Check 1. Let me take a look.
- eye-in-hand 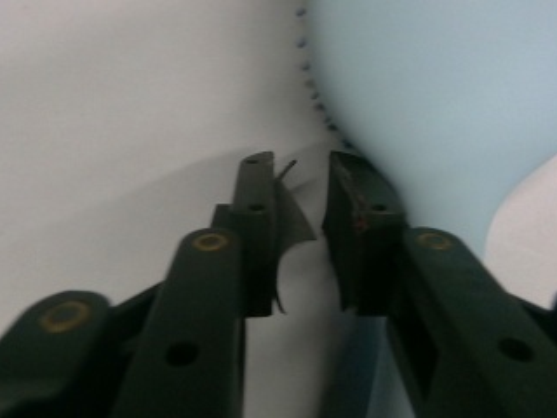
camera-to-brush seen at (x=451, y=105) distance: 0.082 meters.
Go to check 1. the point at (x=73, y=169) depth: 0.110 meters.
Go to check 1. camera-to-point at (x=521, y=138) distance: 0.085 meters.
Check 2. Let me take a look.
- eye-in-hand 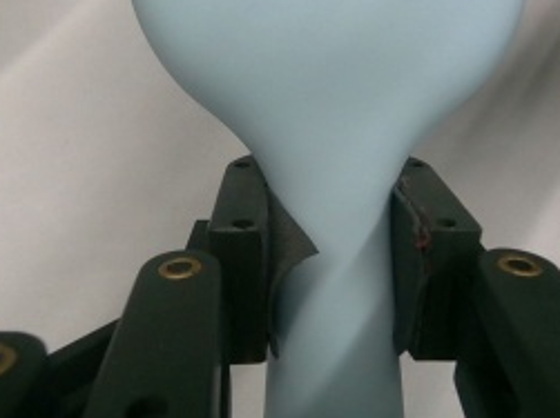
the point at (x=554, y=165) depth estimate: 0.180 meters.
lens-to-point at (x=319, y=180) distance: 0.083 meters.
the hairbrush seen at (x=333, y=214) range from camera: 0.086 meters.
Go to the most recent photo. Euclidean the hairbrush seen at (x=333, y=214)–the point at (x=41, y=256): 0.116 meters.
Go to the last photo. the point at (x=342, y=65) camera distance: 0.074 meters.
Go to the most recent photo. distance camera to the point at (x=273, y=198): 0.090 meters.
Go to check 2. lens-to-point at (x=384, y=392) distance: 0.083 meters.
